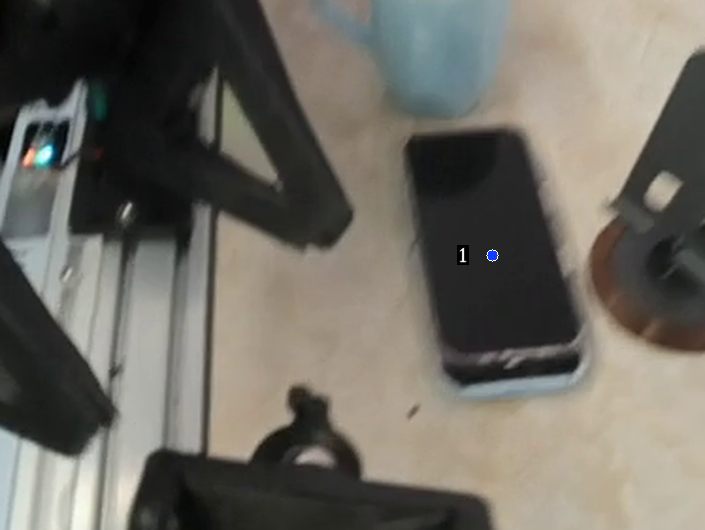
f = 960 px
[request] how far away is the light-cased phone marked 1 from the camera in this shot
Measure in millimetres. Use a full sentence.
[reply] The light-cased phone marked 1 sits 485 millimeters from the camera.
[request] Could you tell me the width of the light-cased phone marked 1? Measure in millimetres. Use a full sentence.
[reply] The width of the light-cased phone marked 1 is 70 millimeters.
